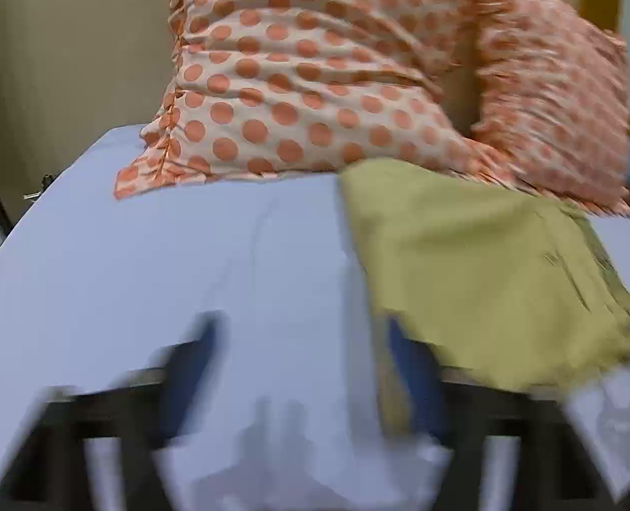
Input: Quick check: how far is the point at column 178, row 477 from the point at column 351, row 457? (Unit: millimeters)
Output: 99 mm.
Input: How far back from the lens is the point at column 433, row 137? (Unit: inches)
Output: 14.2 in.
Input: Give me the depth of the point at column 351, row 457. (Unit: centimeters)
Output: 15.0 cm.
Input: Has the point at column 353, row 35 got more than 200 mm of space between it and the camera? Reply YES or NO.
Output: YES.
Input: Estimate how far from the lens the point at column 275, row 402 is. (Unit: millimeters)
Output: 170 mm.
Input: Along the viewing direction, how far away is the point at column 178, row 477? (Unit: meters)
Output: 0.128 m.
